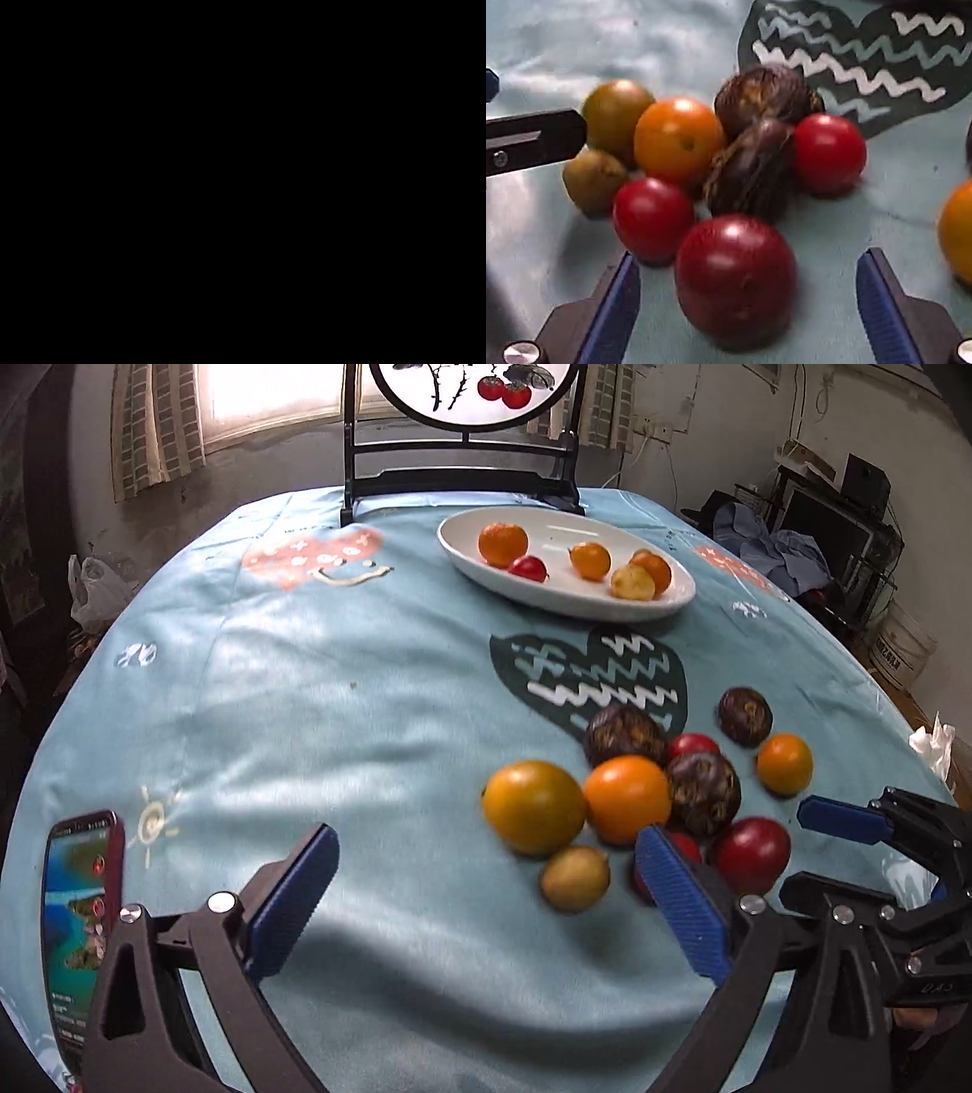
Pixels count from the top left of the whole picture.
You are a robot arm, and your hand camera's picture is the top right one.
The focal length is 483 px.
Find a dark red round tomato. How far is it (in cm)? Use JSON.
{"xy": [736, 279], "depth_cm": 12.9}
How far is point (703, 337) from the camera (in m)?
0.151
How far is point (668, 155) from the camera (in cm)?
18.1
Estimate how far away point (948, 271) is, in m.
0.149
